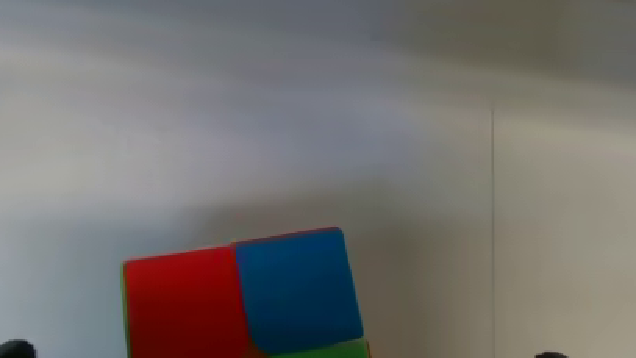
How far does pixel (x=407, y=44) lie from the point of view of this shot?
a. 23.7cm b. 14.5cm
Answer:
a.
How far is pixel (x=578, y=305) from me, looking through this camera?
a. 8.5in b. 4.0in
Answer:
a.
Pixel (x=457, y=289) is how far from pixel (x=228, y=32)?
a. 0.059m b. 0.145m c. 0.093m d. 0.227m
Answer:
b.
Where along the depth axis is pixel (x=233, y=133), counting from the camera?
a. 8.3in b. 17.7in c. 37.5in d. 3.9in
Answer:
a.
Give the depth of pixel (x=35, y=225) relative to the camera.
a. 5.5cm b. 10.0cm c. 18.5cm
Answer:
c.
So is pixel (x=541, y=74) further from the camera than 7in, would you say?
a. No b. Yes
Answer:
b.
